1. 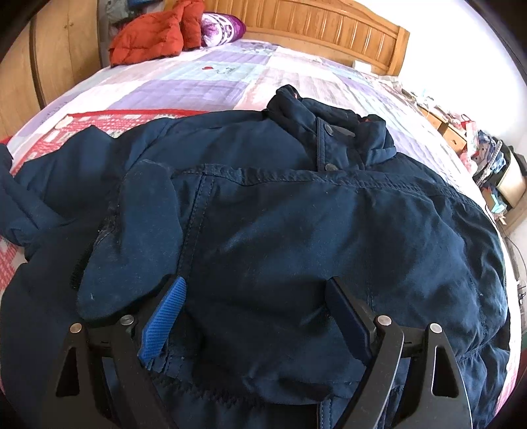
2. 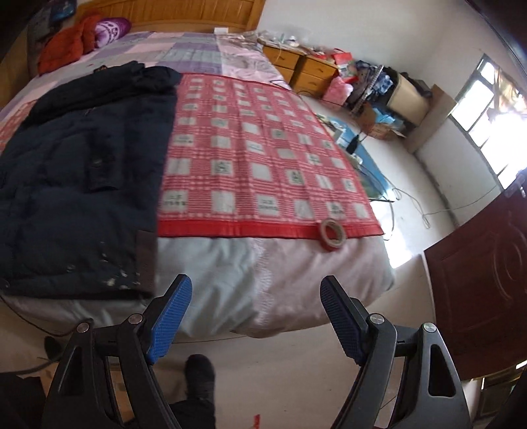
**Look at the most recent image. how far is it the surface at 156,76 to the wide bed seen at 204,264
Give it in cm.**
Around 54.3 centimeters

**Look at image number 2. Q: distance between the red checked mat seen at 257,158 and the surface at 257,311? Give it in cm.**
Around 30.1 centimeters

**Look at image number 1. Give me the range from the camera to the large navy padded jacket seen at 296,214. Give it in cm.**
Around 13.4 centimeters

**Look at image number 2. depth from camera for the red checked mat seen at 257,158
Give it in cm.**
Around 42.1 centimeters

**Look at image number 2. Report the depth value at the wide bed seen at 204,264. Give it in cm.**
Around 27.6 centimeters

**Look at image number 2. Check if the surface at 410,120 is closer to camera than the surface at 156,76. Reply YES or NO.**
NO

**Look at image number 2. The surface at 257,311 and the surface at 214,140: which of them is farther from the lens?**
The surface at 214,140

